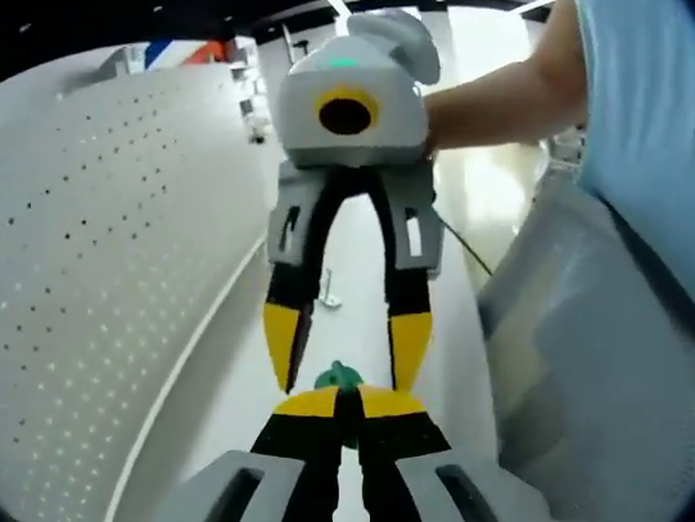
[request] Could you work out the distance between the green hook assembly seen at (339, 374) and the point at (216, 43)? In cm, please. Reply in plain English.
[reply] The green hook assembly seen at (339, 374) and the point at (216, 43) sit about 524.7 cm from each other.
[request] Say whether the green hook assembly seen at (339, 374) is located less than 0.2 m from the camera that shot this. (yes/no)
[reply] yes
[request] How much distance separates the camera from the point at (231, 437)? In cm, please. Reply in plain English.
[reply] From where the picture was taken, the point at (231, 437) is about 22.5 cm away.
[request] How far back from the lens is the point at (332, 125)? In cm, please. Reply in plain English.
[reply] Seen from the camera, the point at (332, 125) lies at a depth of 11.3 cm.
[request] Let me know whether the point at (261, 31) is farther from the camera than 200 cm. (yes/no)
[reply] yes
